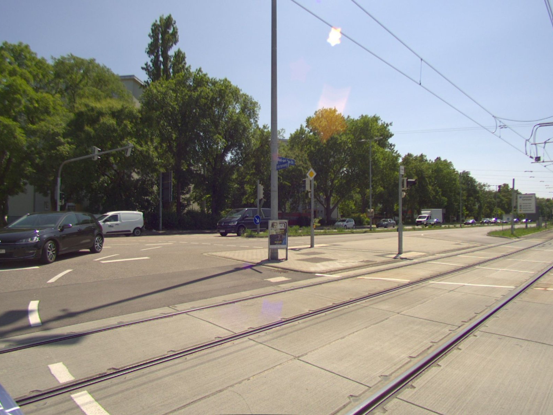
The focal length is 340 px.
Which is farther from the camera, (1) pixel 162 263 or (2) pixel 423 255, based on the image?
(2) pixel 423 255

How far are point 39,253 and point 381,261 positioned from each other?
1026 cm

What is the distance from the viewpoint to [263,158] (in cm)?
3827

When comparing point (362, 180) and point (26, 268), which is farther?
point (362, 180)

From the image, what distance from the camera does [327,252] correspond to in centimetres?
1381

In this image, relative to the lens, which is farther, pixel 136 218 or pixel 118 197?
pixel 118 197

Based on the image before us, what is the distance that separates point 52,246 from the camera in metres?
9.39

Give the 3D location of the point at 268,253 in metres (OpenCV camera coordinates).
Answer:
(-0.29, 1.66, 12.77)

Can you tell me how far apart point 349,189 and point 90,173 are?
44.0 metres

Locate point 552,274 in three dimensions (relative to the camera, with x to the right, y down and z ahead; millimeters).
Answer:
(7364, 1737, 9634)

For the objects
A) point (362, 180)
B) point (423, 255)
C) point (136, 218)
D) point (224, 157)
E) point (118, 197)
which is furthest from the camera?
point (362, 180)

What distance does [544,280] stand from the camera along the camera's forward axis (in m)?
8.52

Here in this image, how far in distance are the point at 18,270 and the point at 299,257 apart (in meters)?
8.06

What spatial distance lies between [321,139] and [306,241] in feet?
126

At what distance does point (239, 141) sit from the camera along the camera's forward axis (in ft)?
116

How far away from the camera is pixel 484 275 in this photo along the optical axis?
931cm

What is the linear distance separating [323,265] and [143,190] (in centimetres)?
2698

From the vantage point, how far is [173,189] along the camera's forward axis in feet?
117

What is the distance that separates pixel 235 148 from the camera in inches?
1384

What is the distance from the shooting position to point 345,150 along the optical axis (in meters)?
53.2

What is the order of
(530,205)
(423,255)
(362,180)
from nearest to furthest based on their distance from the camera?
1. (423,255)
2. (530,205)
3. (362,180)

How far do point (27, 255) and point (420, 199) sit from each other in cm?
8318

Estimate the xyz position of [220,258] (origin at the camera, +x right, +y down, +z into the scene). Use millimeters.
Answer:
(-1856, 1641, 11379)
